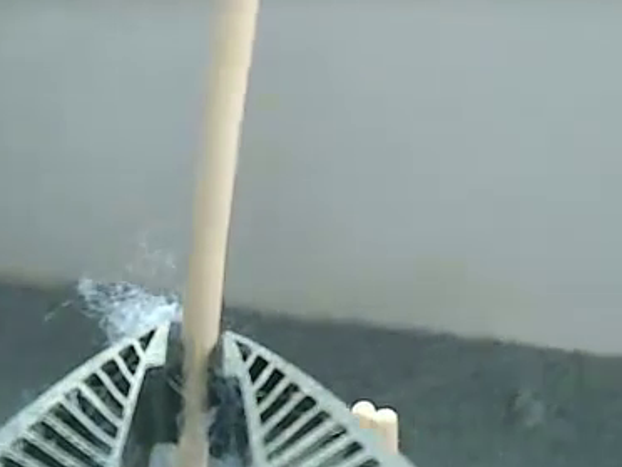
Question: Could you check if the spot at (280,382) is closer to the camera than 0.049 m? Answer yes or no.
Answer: no

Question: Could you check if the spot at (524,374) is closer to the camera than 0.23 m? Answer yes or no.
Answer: no

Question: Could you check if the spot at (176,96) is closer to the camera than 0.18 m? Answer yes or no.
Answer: no

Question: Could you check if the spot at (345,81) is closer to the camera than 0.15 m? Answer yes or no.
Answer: no

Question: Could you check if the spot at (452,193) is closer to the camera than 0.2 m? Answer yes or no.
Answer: no

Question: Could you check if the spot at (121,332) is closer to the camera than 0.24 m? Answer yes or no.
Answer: no

